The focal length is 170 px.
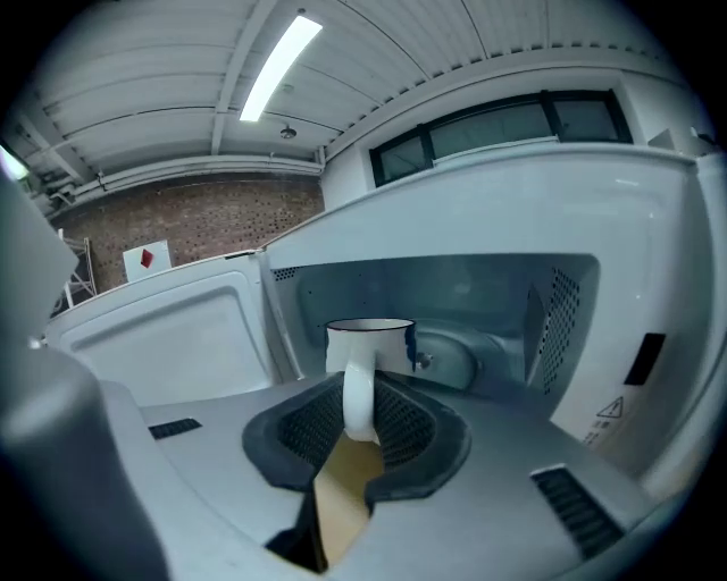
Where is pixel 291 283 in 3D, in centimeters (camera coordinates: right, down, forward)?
(-10.2, -0.8, 24.6)

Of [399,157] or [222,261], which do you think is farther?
[399,157]

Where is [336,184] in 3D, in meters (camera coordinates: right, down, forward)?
(-0.426, -1.945, 2.898)

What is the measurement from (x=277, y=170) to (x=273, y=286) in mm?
3235

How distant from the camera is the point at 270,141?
202.3 centimetres

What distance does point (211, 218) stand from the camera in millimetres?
1938

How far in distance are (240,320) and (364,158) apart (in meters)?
3.110

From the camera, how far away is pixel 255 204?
7.782 feet

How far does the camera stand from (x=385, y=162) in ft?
8.131

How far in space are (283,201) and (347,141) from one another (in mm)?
1495

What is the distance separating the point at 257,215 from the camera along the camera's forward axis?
242.2 cm

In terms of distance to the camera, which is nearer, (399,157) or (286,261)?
(286,261)

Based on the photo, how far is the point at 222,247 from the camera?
210.0cm

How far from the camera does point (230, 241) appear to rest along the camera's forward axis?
217.1cm

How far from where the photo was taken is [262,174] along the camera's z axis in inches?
93.27

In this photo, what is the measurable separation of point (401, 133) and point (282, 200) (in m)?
2.246
